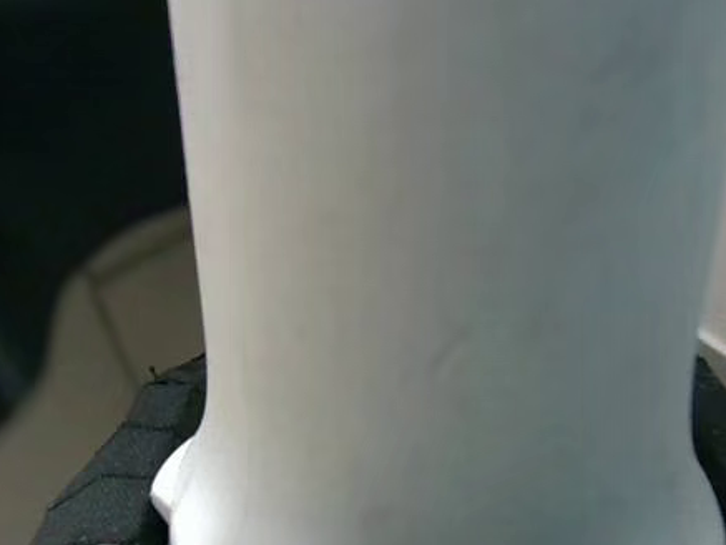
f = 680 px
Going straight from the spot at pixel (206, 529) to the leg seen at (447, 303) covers 3 centimetres.
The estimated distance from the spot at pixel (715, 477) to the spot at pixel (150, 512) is 6 centimetres.
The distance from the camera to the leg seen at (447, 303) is 5 centimetres.
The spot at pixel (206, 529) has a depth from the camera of 6 centimetres.
